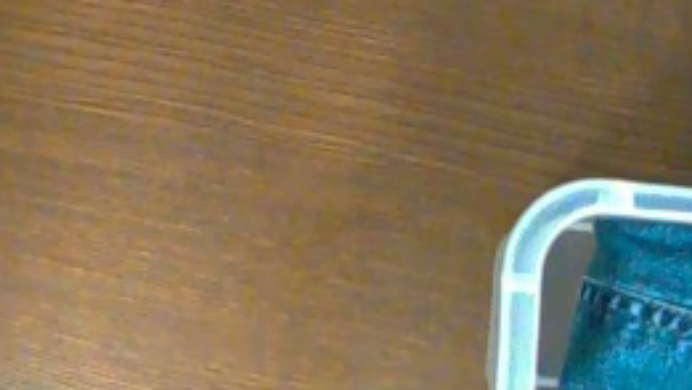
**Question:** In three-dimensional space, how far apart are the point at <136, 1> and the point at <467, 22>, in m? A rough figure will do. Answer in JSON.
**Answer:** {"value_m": 0.15}

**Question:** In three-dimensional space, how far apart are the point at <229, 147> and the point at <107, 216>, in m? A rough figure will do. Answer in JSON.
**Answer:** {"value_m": 0.06}

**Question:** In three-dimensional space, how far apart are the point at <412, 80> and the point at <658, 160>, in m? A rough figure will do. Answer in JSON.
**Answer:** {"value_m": 0.12}

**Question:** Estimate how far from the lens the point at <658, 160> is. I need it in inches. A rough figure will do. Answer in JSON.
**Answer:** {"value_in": 15}

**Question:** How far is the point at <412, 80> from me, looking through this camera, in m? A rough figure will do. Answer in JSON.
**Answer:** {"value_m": 0.39}

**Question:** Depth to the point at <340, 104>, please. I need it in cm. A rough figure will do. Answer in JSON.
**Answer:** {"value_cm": 39}

